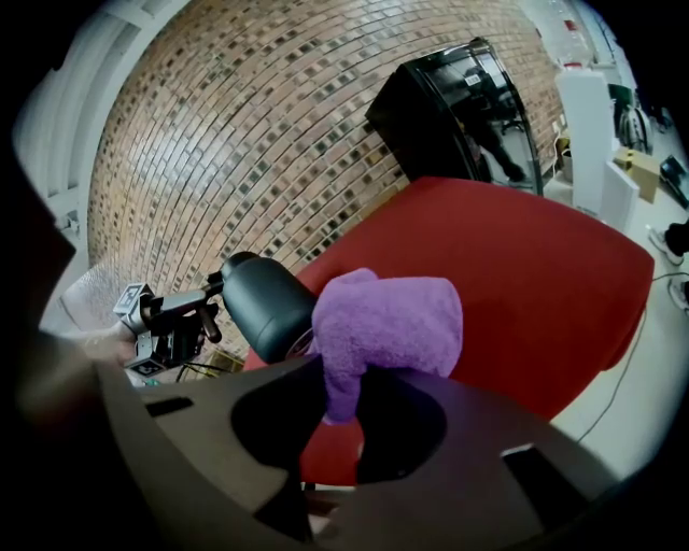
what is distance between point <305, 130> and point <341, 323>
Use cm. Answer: approx. 80.2 cm
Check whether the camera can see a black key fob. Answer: no
